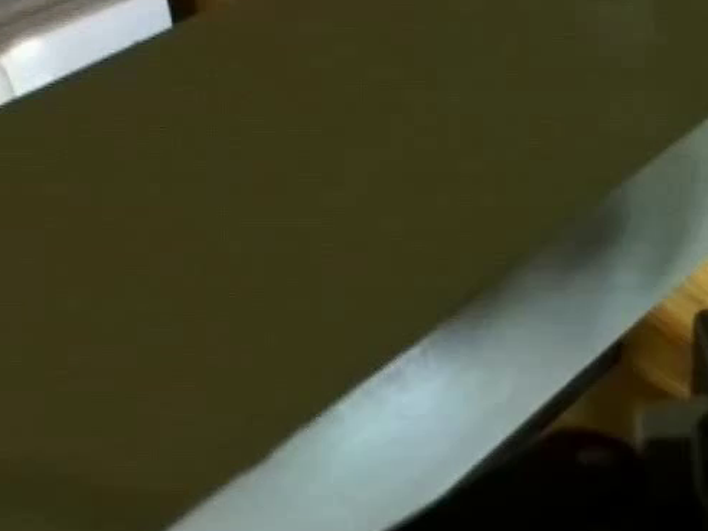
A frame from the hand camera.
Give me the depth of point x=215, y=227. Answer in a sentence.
The z-distance from the camera to point x=215, y=227 is 0.157 meters.
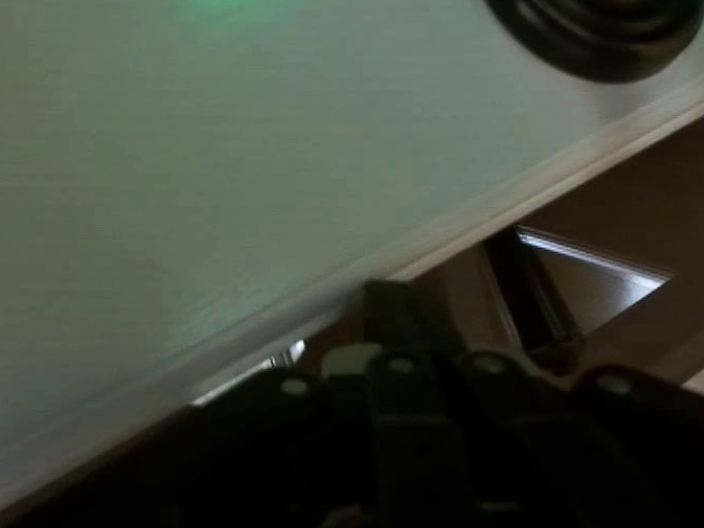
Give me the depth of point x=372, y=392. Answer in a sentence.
The z-distance from the camera to point x=372, y=392 is 0.122 meters.
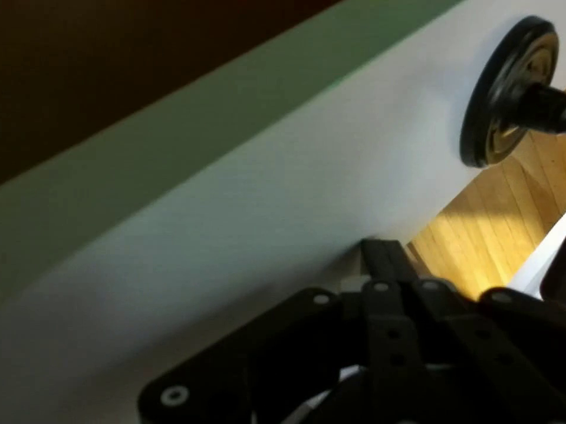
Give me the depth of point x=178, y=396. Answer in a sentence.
The z-distance from the camera to point x=178, y=396 is 0.086 meters.
